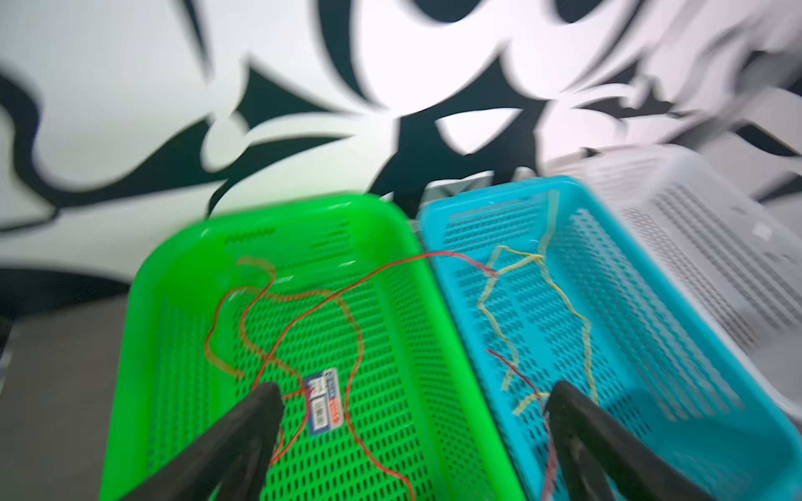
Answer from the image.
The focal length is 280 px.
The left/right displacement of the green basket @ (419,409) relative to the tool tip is 1.1 cm to the right.
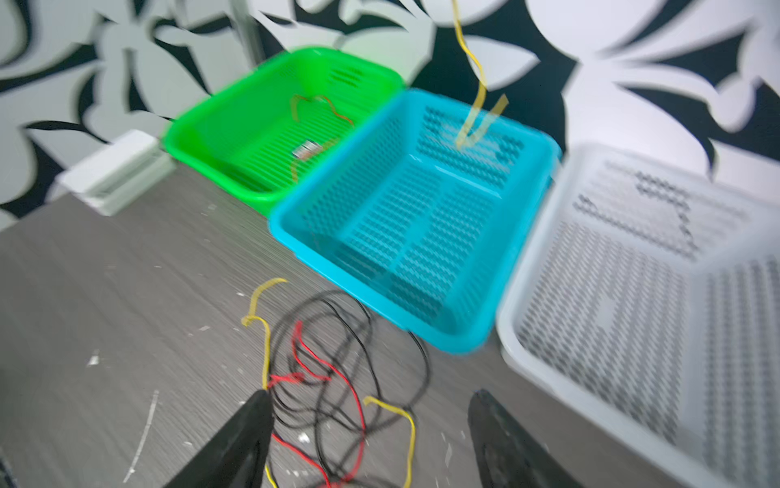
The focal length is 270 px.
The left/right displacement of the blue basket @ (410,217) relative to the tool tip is 5.3 cm to the right.
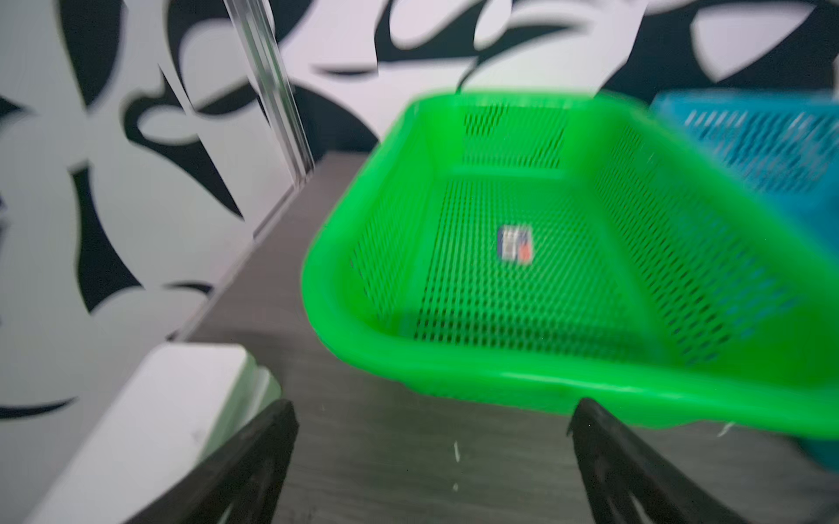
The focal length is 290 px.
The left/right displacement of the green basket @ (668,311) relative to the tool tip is 17.7 cm to the right.
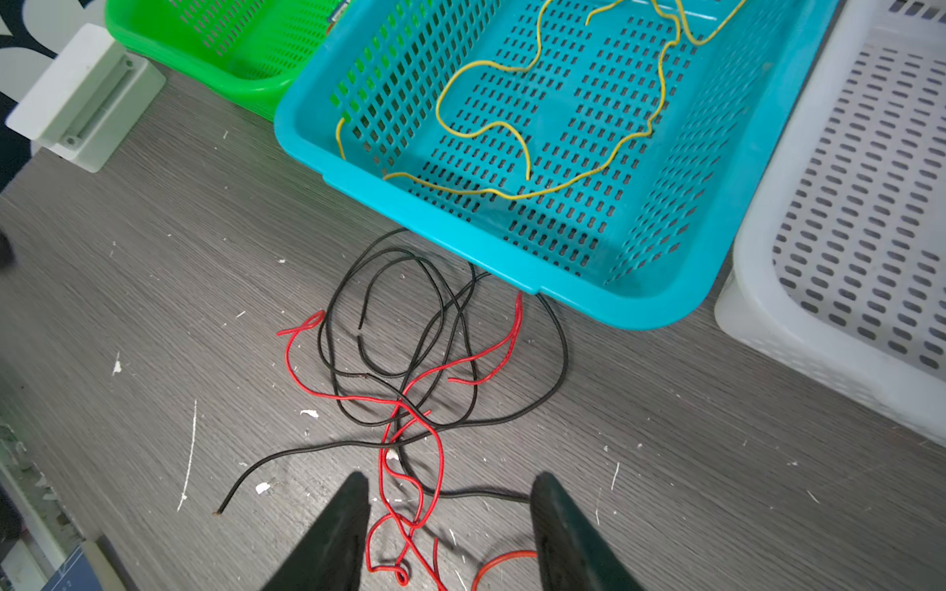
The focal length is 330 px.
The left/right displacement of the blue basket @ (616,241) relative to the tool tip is 11.7 cm to the right.
